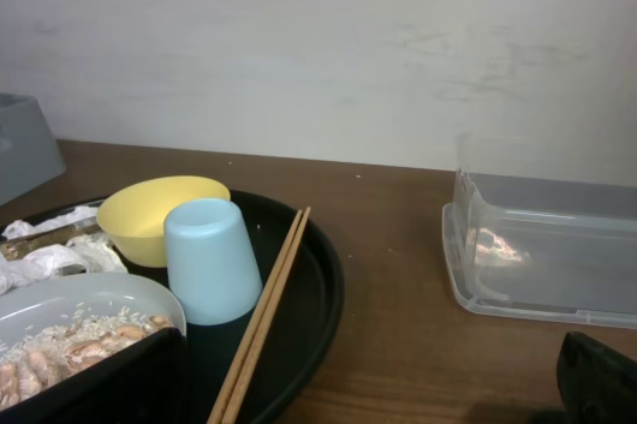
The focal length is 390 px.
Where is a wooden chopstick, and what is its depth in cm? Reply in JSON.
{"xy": [255, 320], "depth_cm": 30.7}
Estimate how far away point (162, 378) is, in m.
0.085
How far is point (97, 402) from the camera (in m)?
0.066
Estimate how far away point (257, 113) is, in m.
0.604
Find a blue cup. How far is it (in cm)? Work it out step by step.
Pixel: (214, 280)
Edges: (192, 201), (226, 321)
Size in the image = √((226 − 192)² + (321 − 201)²) = 125 px
True size ≈ 10.1 cm
Distance from the camera = focal length × true size ÷ size in the image = 390 × 10.1 ÷ 125 = 31.5 cm
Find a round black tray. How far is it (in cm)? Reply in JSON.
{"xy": [303, 329], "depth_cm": 31.8}
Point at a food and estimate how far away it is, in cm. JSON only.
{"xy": [54, 353], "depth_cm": 27.2}
